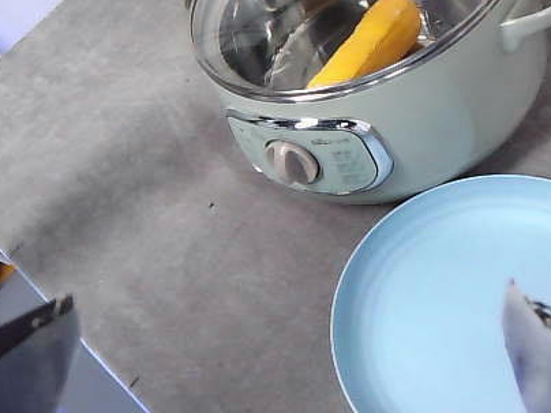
> Point to the corn.
(368,41)
> Where in the image do you see the steamer, and how far from the camera (in metres)?
(422,127), 0.388 meters
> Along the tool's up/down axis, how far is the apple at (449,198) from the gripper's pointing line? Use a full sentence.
There isn't an apple in this view.
